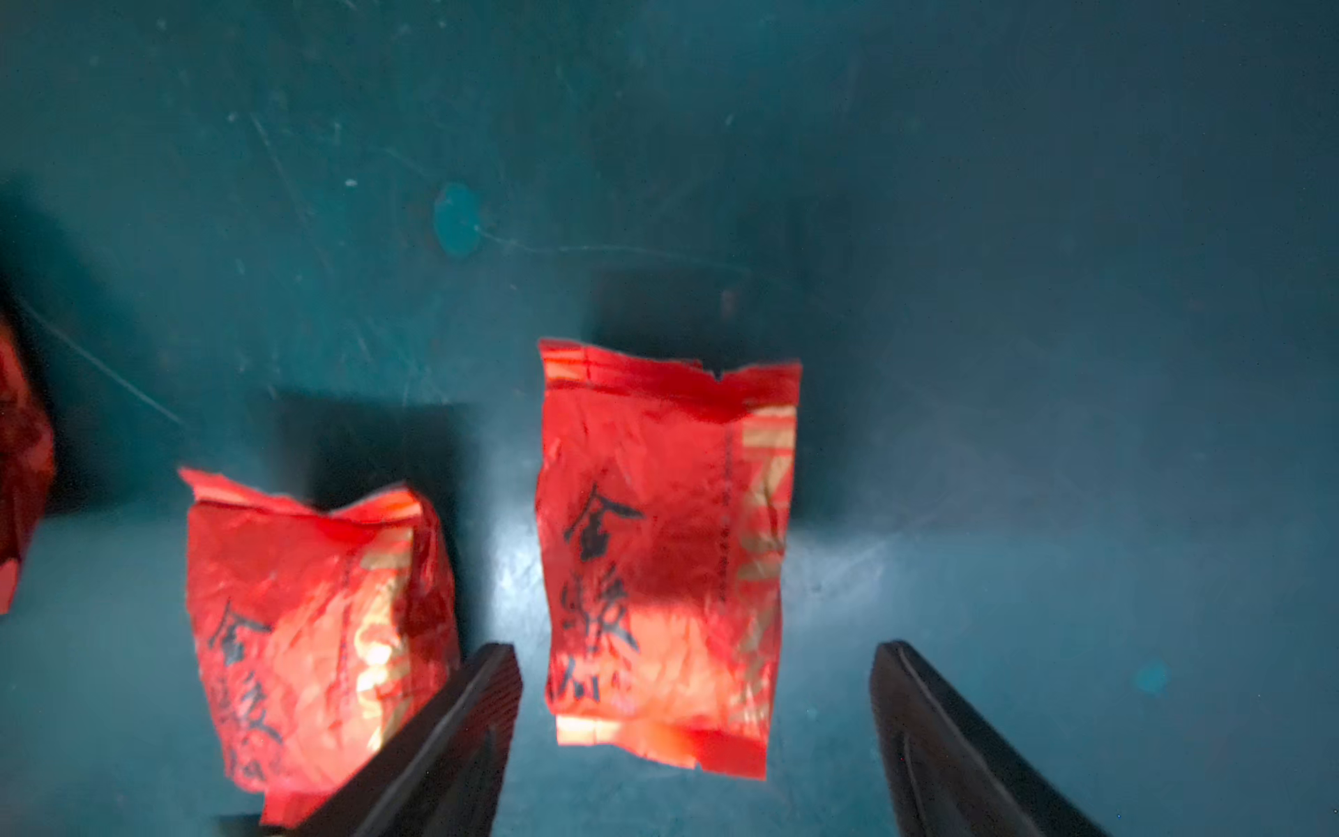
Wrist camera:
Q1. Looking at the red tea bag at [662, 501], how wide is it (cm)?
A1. I'd put it at 4.8 cm.

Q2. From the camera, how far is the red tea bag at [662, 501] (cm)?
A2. I'd estimate 9.1 cm.

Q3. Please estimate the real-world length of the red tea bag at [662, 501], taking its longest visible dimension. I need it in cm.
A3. It measures roughly 7.7 cm.

